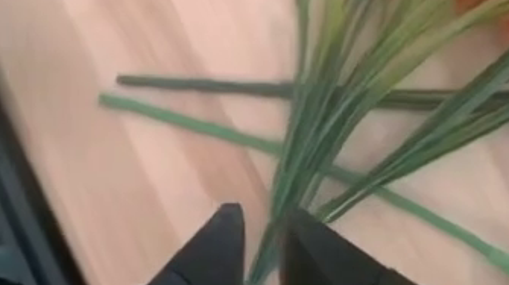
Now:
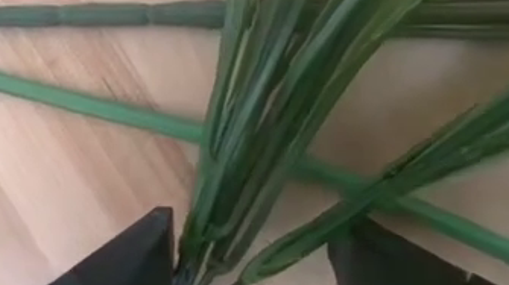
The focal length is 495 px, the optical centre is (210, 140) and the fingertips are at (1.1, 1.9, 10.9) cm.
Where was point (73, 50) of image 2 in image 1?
[197, 102]
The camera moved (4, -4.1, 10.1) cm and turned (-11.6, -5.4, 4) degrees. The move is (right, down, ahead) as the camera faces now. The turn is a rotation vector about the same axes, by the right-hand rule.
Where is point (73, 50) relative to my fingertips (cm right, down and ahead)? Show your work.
Same point in image 1: (197, 102)
Lens distortion: small
Without the rotation = (197, 102) rotated by (11.6, 5.4, -4) degrees = (238, -3)
Disparity in x = 238 − 73 = 165 px
Pixels from centre = 238 − 210 = 28 px
Depth = (focal length × move right − pixels from centre × move ahead) / disparity = (495 × 4 − 28 × 10.1) / 165 = (1980 − 282.8) / 165 = 1697.2 / 165 = 10.3 cm
Right of the camera = (x − centre x) × depth / focal length = (73 − 210) × 10.3 / 495 = -2.9 cm
Down from the camera = (y − centre y) × depth / focal length = (50 − 140) × 10.3 / 495 = -1.9 cm
Offset = (right, down, depth) − fingertips = (-2.9, -1.9, 10.3) − (1.1, 1.9, 10.9) = (-4.0, -3.8, -0.6) cm
If I closed now, would that point be between the fingertips? no
